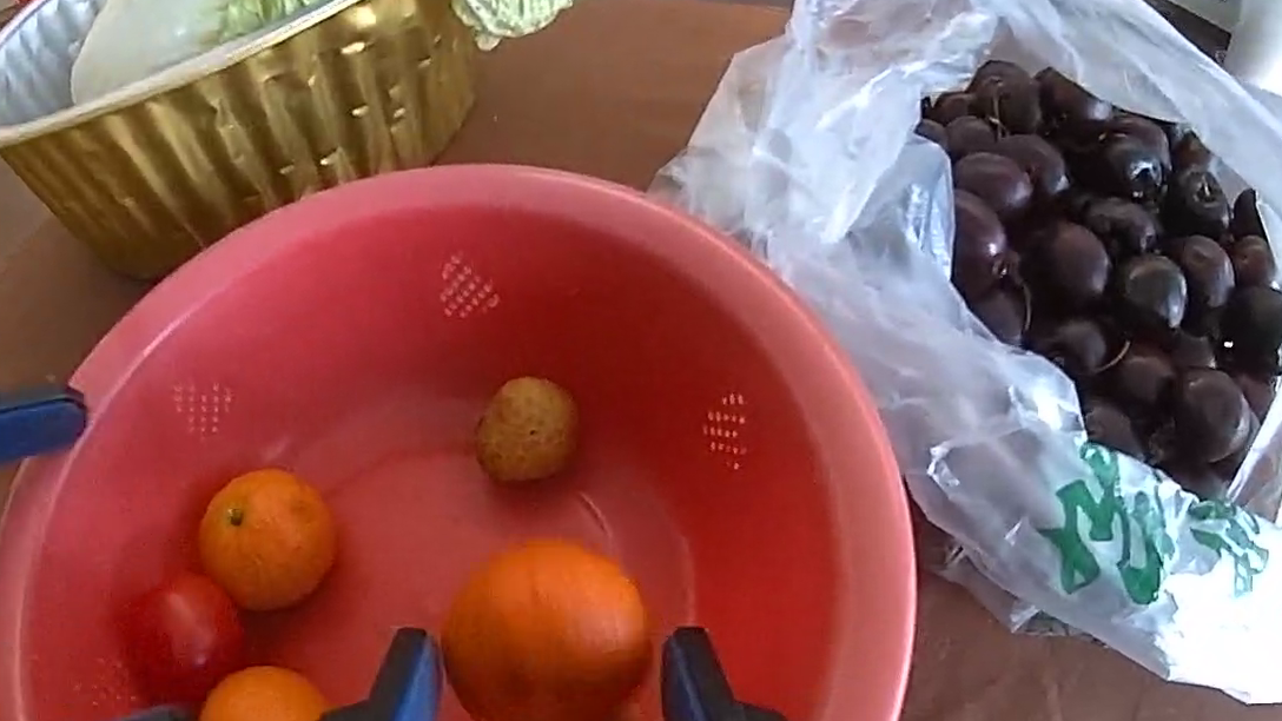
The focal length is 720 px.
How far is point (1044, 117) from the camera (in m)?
0.189
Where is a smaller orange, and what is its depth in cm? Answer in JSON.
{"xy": [260, 714], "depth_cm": 13.3}
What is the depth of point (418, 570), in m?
0.182
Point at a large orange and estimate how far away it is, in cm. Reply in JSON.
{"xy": [548, 634], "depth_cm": 11.1}
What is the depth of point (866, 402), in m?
0.124
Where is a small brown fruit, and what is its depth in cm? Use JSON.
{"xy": [529, 427], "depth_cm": 17.4}
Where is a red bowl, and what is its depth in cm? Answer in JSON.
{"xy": [339, 342], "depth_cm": 18.9}
